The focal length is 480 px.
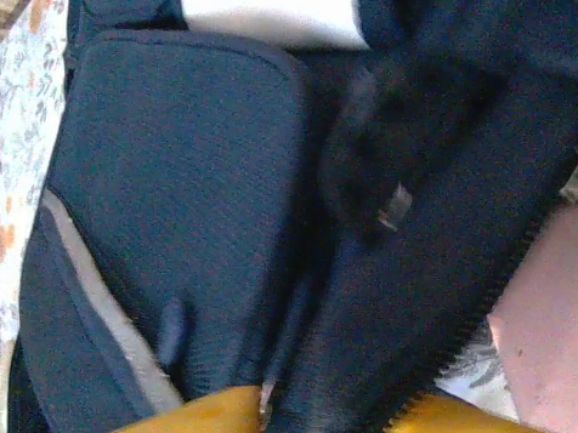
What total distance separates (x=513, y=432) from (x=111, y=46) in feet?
0.724

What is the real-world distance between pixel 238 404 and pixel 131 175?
12.8cm

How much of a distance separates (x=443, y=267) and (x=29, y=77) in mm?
561

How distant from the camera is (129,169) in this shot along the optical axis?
18.9 cm

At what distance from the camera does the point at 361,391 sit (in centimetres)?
7.5

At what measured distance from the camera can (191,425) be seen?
0.241 ft

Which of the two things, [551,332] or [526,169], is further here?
[551,332]

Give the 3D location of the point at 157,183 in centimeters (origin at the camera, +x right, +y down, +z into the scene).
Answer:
(-4.7, -1.2, 17.1)

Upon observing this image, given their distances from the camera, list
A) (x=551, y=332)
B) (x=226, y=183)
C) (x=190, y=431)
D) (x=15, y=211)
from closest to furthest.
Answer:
(x=190, y=431), (x=551, y=332), (x=226, y=183), (x=15, y=211)

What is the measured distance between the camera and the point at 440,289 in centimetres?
8.4

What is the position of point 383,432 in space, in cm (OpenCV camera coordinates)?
(1.5, 3.5, 7.6)

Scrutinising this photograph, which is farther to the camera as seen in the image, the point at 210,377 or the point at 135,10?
the point at 135,10

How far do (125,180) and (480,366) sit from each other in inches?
5.87

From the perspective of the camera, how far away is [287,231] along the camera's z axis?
0.118 m

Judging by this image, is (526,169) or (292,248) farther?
(292,248)

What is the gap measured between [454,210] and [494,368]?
92 millimetres

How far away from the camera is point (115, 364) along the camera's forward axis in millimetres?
158

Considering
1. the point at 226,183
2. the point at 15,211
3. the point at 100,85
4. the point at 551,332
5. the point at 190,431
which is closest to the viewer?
the point at 190,431

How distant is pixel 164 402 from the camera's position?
13.5 centimetres

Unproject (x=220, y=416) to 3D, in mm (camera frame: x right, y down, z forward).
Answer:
(-11, 32, 76)

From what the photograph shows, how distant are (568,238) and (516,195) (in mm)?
39

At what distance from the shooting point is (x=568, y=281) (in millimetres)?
113

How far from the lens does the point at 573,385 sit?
0.112 meters
